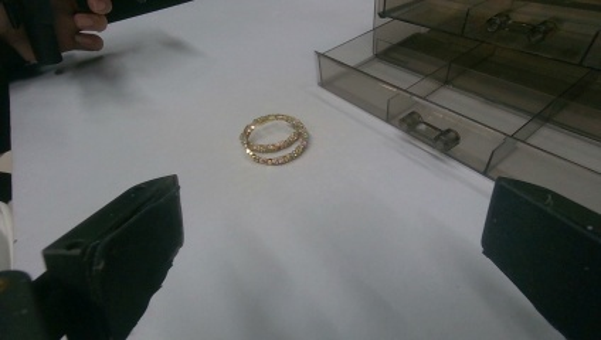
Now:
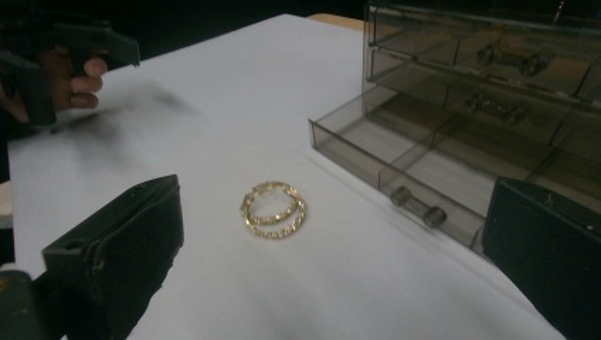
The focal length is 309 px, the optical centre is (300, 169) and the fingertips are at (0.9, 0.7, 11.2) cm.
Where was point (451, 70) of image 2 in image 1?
out of view
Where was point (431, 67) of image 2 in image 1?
out of view
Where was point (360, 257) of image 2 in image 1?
[364, 181]
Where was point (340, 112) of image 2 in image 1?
[350, 45]
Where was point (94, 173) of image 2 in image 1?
[97, 109]
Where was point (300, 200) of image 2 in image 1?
[302, 130]
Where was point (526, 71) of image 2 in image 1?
out of view
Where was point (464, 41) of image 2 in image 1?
out of view
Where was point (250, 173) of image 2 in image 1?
[252, 107]
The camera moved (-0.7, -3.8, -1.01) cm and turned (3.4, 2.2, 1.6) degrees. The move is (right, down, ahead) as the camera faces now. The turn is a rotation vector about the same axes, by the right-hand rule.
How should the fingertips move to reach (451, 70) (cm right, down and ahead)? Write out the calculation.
Same point in image 1: out of view, so can't triangulate
Estimated depth: about 21.8 cm
Right of the camera: about 10.8 cm
Down from the camera: about -7.1 cm
Offset = (right, down, depth) - fingertips = (10.8, -7.1, 21.8) - (0.9, 0.7, 11.2) = (9.9, -7.8, 10.6) cm
Between the fingers? no
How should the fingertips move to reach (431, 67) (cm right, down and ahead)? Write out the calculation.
Same point in image 1: out of view, so can't triangulate
Estimated depth: about 22.9 cm
Right of the camera = (x - centre x) * depth / focal length = (431 - 300) * 22.9 / 309 = 9.7 cm
Down from the camera = (y - centre y) * depth / focal length = (67 - 169) * 22.9 / 309 = -7.6 cm
Offset = (right, down, depth) - fingertips = (9.7, -7.6, 22.9) - (0.9, 0.7, 11.2) = (8.8, -8.3, 11.7) cm
Between the fingers? no
